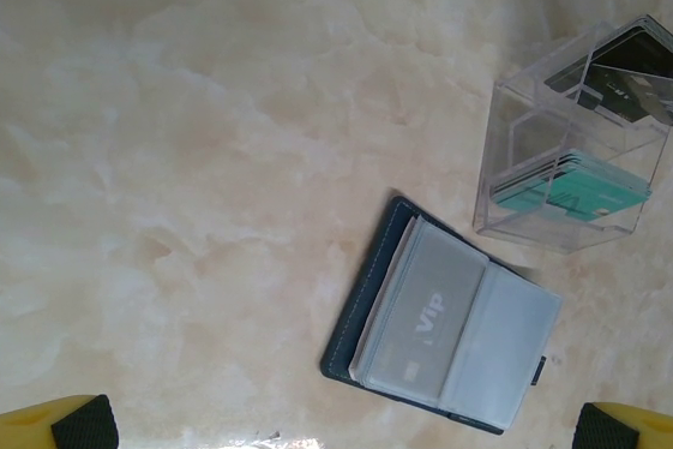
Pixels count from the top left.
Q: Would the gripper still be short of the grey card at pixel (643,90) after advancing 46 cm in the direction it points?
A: no
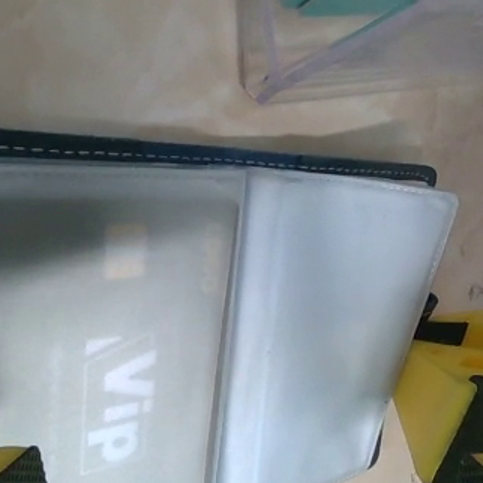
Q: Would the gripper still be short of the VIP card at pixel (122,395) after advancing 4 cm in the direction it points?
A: no
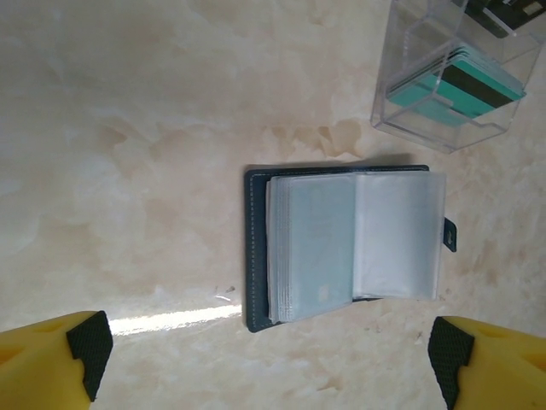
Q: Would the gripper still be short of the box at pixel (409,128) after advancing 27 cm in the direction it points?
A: no
